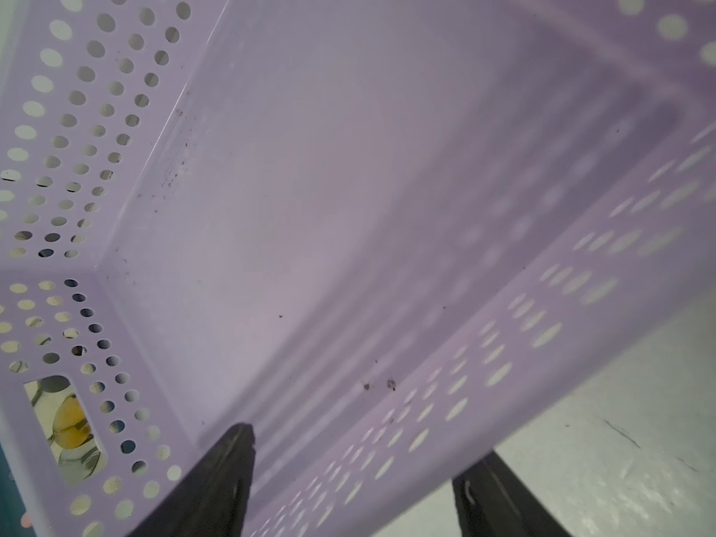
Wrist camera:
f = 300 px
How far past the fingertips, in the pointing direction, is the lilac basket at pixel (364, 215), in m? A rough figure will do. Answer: 0.09m.
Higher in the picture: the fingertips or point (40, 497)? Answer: The fingertips.
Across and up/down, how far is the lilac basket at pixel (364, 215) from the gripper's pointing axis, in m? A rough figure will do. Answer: 0.01m to the right and 0.04m up.
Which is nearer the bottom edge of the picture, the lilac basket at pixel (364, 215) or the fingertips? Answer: The fingertips.
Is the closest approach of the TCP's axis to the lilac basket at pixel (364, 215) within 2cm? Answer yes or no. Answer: No.
